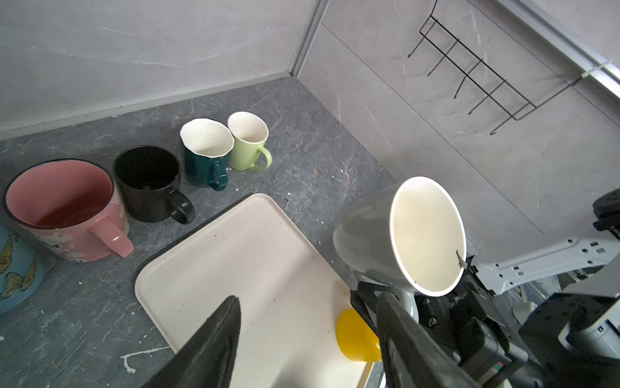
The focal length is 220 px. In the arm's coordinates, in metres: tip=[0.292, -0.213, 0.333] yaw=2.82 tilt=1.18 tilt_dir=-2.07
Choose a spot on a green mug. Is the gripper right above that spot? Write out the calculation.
Green mug: at (248, 128)
Going straight down, the gripper lands at: (225, 354)
Error right in the image ≈ -0.043 m (measured in the arm's xy plane; from this camera angle, the point appears right of the landing spot)
Error up in the image ≈ 0.368 m
Image right, in the arm's axes = (cos(yaw), sin(yaw)) = (cos(2.82), sin(2.82)) = (-0.949, 0.316)
Image up, in the arm's axes = (-sin(yaw), cos(yaw)) = (-0.316, -0.949)
Move = error right · image right + error up · image up = -0.043 · (-0.949, 0.316) + 0.368 · (-0.316, -0.949) = (-0.075, -0.363) m
Target = tip + move = (0.292, -0.213) + (-0.075, -0.363) = (0.217, -0.576) m
Distance to move = √((-0.075)² + (-0.363)²) = 0.371 m
Lined up (within 0.02 m)? 0.371 ≥ 0.02, so no
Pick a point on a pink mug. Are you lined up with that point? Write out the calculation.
Pink mug: at (63, 202)
Going straight down, the gripper lands at: (225, 354)
Error right in the image ≈ -0.244 m
Error up in the image ≈ 0.144 m
Image right, in the arm's axes = (cos(yaw), sin(yaw)) = (cos(2.82), sin(2.82)) = (-0.949, 0.316)
Image up, in the arm's axes = (-sin(yaw), cos(yaw)) = (-0.316, -0.949)
Move = error right · image right + error up · image up = -0.244 · (-0.949, 0.316) + 0.144 · (-0.316, -0.949) = (0.186, -0.214) m
Target = tip + move = (0.292, -0.213) + (0.186, -0.214) = (0.478, -0.427) m
Distance to move = √(0.186² + (-0.214)²) = 0.284 m
Lined up (within 0.02 m)? 0.284 ≥ 0.02, so no
